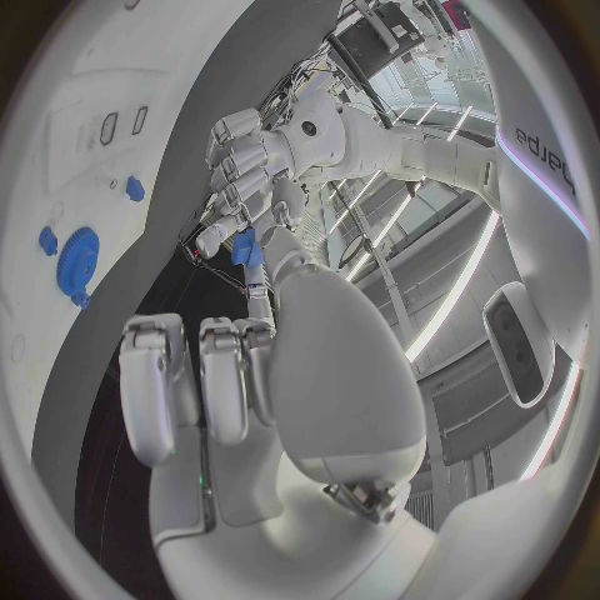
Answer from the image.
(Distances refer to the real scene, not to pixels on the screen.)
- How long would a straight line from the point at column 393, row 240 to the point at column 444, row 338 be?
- About 205.9 centimetres apart.
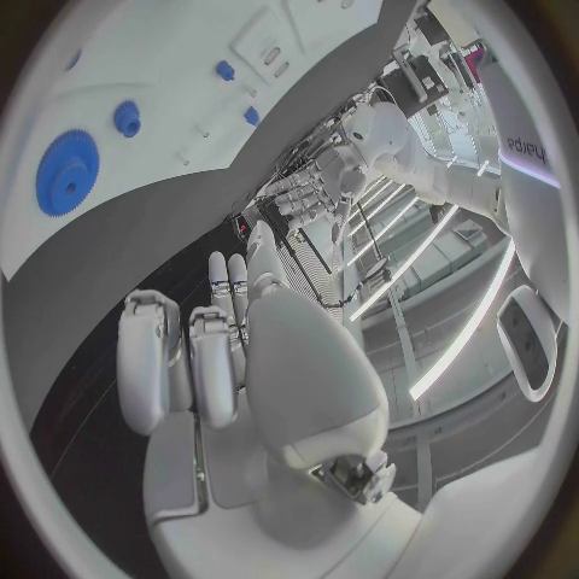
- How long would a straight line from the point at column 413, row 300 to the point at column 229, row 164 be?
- About 379.5 centimetres apart.
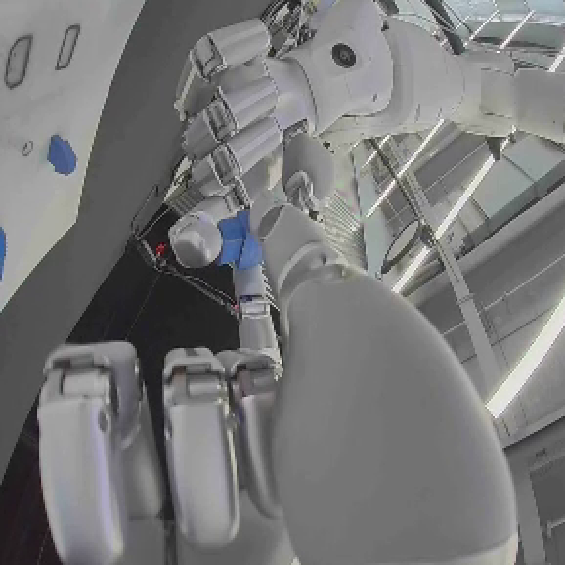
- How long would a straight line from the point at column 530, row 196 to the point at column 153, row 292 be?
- About 435.2 centimetres apart.
